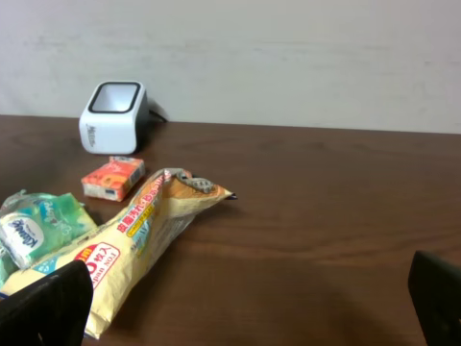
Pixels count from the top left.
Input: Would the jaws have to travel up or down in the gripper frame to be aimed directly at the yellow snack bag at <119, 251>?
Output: down
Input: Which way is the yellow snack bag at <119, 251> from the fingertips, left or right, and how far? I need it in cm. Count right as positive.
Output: -9.4
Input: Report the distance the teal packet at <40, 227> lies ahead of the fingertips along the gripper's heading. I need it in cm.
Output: 16.5
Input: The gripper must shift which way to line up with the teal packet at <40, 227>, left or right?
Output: left
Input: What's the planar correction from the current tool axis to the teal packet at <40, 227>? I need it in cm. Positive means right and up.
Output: (-18.9, -9.4)
